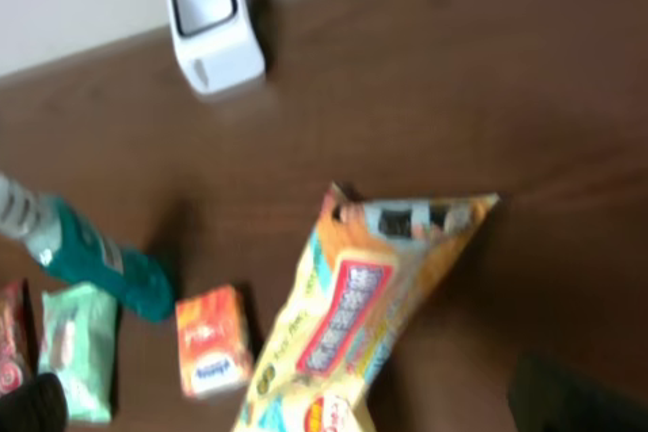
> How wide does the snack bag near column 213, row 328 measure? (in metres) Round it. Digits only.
0.05
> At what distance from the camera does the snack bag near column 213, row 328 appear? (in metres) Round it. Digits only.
0.33
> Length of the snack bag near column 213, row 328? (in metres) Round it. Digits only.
0.07
